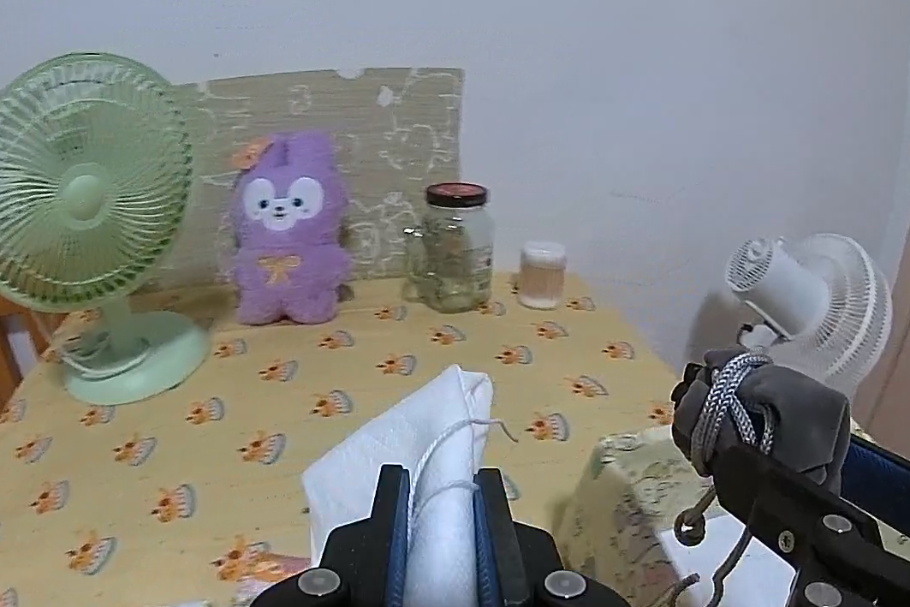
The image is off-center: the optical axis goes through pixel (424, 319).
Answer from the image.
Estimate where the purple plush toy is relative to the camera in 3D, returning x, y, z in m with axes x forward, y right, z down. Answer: (0.560, -0.155, -0.086)
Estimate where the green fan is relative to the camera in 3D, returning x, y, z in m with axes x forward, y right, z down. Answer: (0.313, -0.269, -0.129)
